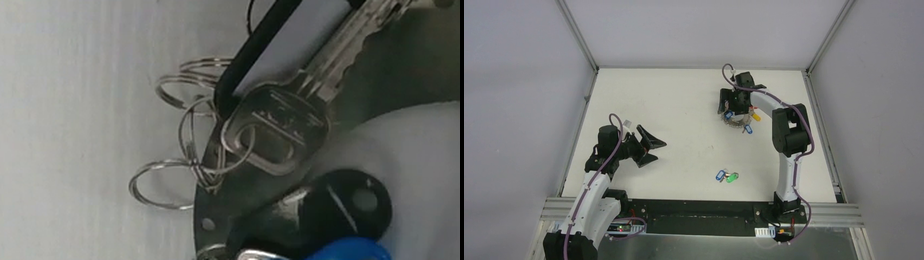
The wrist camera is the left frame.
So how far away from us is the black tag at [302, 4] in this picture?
Approximately 12.8 centimetres.
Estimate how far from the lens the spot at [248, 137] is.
Approximately 14.7 centimetres.
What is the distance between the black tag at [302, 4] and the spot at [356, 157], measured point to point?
Approximately 4.0 centimetres.
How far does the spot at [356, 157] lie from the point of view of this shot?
Approximately 14.4 centimetres.
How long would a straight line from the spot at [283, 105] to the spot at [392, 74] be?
Approximately 2.6 centimetres.
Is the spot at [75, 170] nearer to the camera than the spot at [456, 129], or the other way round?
The spot at [456, 129].
